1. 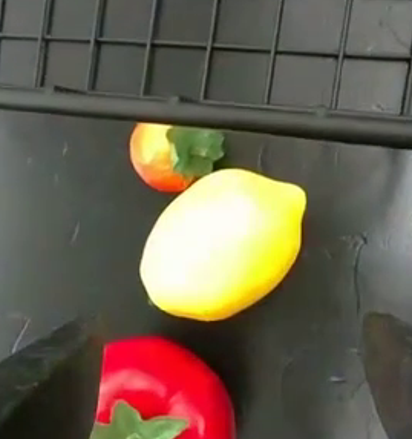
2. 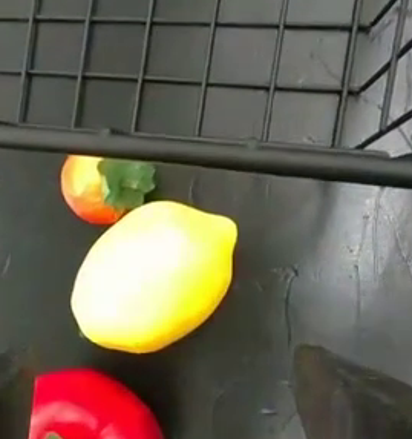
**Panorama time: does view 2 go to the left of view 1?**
No.

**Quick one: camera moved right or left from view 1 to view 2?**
Right.

